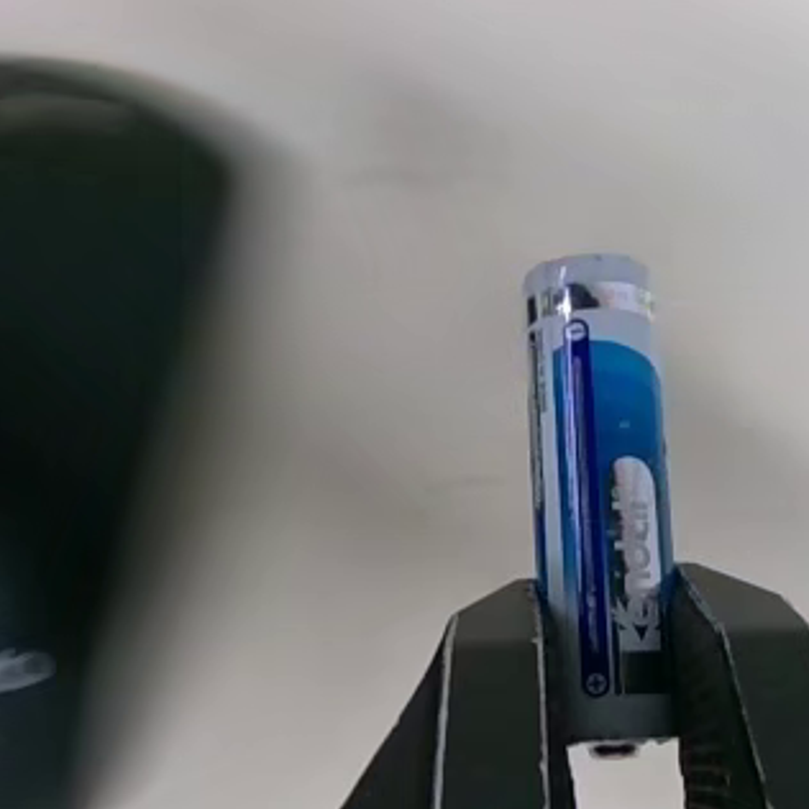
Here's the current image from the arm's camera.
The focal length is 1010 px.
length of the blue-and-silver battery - 4.6 centimeters.
